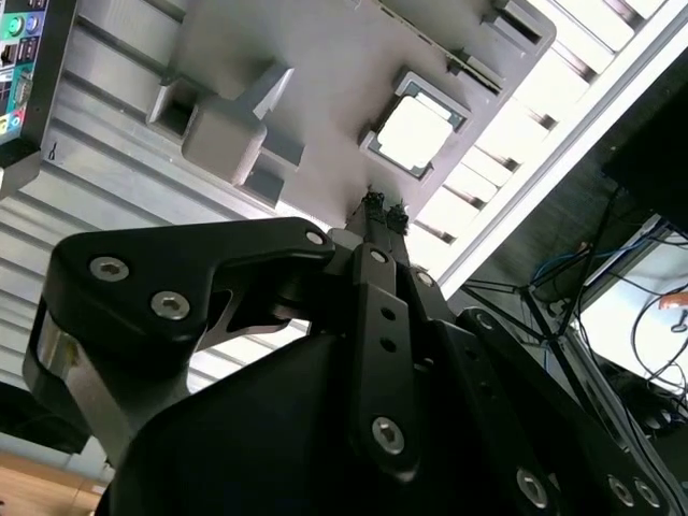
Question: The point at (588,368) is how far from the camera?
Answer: ~112.4 centimetres

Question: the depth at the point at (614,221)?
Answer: ~128.9 centimetres

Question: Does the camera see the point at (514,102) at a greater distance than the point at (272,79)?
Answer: yes

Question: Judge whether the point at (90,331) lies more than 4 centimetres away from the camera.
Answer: yes

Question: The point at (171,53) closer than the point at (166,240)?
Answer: no

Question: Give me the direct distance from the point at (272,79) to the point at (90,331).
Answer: ~22.0 centimetres

